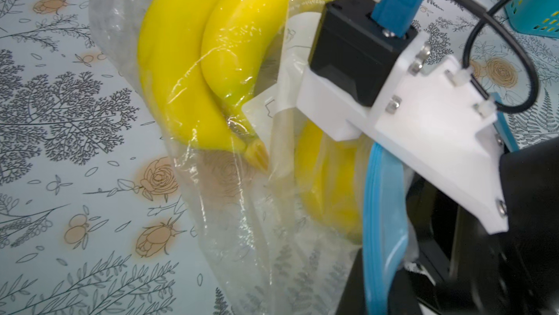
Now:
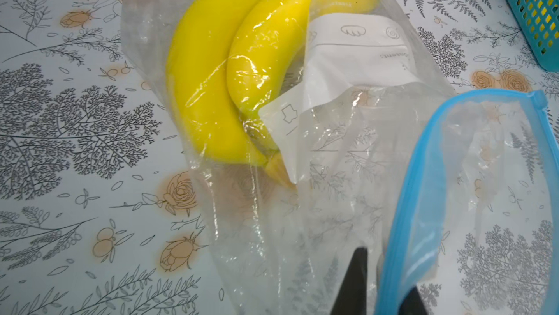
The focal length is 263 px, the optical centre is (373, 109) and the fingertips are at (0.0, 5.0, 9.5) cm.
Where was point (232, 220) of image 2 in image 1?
[212, 205]
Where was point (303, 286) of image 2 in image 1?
[284, 270]
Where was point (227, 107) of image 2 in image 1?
[205, 92]
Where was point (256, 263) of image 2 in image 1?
[236, 248]
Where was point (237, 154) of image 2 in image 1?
[217, 141]
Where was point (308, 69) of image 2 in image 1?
[289, 57]
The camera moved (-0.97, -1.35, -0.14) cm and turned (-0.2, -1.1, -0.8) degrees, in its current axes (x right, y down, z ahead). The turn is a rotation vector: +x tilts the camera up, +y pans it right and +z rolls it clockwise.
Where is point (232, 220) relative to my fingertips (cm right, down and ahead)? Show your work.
Match in image 1: (212, 205)
Lens distortion: small
With the camera's turn undone = (212, 205) rotated by (0.2, 1.1, 0.8) degrees = (218, 201)
Parallax in y = 201 - 220 = -19 px
Pixels from centre = 201 - 109 = 92 px
Depth = (focal length * move down - pixels from centre * move ahead) / parallax = (263 * (-1.35) - 92 * (-0.14)) / (-19) = (-355.05 - (-12.88)) / (-19) = -342.17 / (-19) = 18.0 cm
Right of the camera ≈ -9.6 cm
Down from the camera ≈ 7.1 cm
Offset = (right, down, depth) - fingertips = (-9.6, 7.1, 18.0) - (0.0, 5.0, 9.5) = (-9.6, 2.1, 8.5) cm
Between the fingers? no
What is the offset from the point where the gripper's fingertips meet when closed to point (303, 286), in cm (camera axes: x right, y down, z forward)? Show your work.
Match in image 1: (284, 270)
Lens distortion: small
With the camera's turn undone = (284, 270) rotated by (0.2, 1.1, 0.8) degrees = (288, 267)
Parallax in y = 267 - 286 = -19 px
Pixels from centre = 267 - 109 = 158 px
Depth = (focal length * move down - pixels from centre * move ahead) / parallax = (263 * (-1.35) - 158 * (-0.14)) / (-19) = (-355.05 - (-22.12)) / (-19) = -332.93 / (-19) = 17.5 cm
Right of the camera ≈ -4.7 cm
Down from the camera ≈ 11.0 cm
Offset = (right, down, depth) - fingertips = (-4.7, 11.0, 17.5) - (0.0, 5.0, 9.5) = (-4.7, 6.0, 8.0) cm
Between the fingers? no
